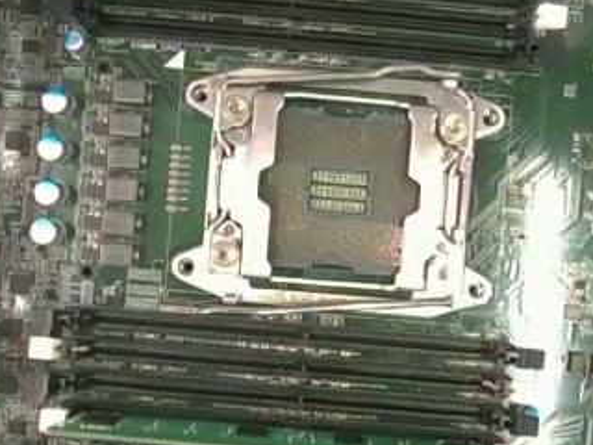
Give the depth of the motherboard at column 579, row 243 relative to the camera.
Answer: 9.4 in
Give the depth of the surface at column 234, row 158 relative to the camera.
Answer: 9.3 in
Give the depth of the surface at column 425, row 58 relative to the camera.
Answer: 9.4 in
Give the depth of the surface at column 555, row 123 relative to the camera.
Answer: 9.5 in
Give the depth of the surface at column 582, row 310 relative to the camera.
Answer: 9.3 in
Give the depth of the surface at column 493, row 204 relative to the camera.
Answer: 9.4 in
